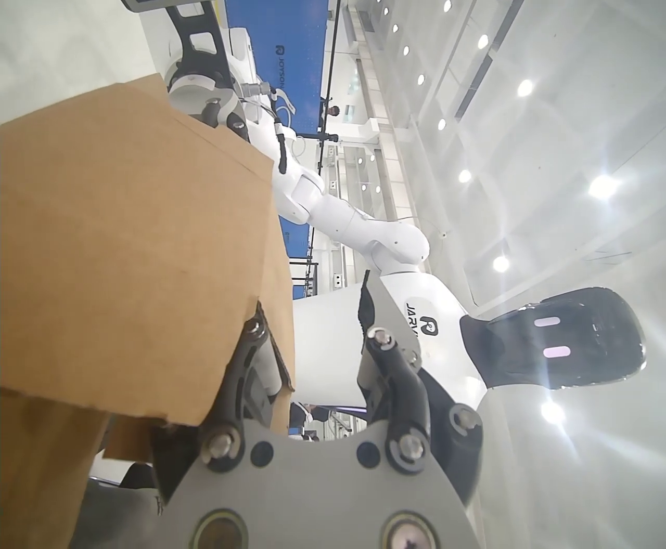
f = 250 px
Q1. I'd like the distance from the camera to the carton near [130, 233]. (in m)
A1. 0.08m

Q2. I need to know which is nearer the camera, point [568, 169] or point [504, 279].
A2. point [568, 169]

Q3. how far away is point [544, 515] from the camera in this shot
(in m)
A3. 3.07m

